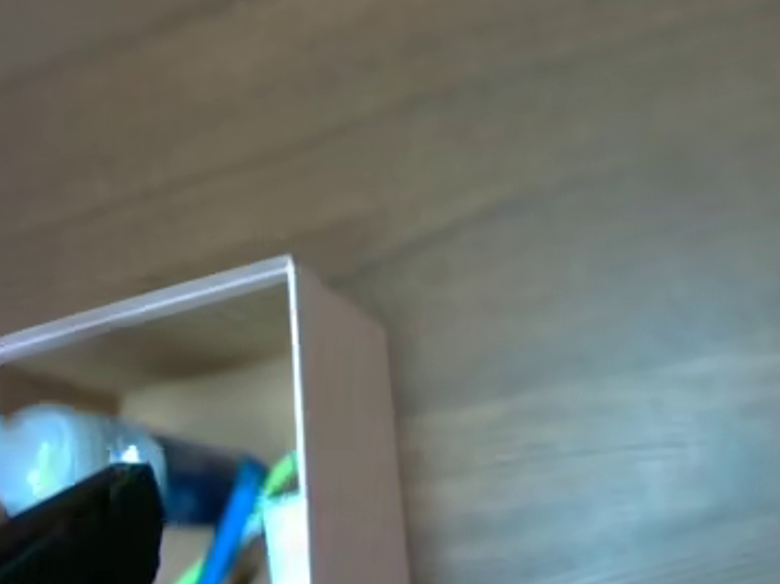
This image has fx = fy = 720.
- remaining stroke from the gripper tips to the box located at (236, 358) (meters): 0.283
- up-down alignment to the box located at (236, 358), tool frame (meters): 0.165 down
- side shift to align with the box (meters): 0.153 left
